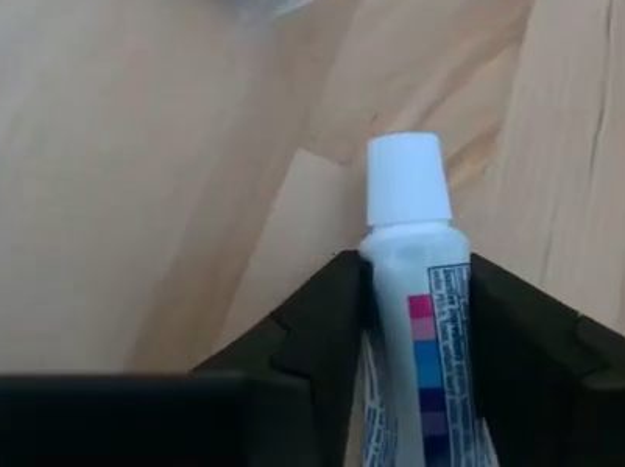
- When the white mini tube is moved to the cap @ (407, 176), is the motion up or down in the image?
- up
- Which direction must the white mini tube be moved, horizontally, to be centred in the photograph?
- left
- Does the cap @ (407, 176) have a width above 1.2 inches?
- no
